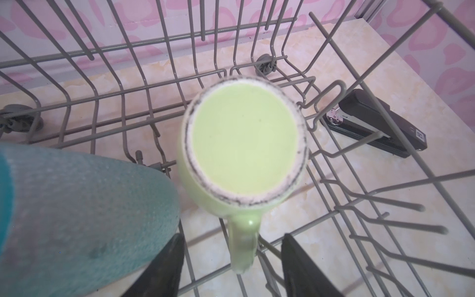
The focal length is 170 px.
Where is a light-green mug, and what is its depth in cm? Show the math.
Position in the image: (244, 144)
Endpoints: (180, 135), (287, 197)
Span in the image = √((287 - 180)² + (197 - 135)²) = 124 px
Actual span ≈ 5.2 cm
Depth = focal length · actual span / span in the image = 170 · 5.2 / 124 = 7.1 cm
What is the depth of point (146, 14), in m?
0.246
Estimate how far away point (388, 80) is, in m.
0.340
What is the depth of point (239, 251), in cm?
8.8
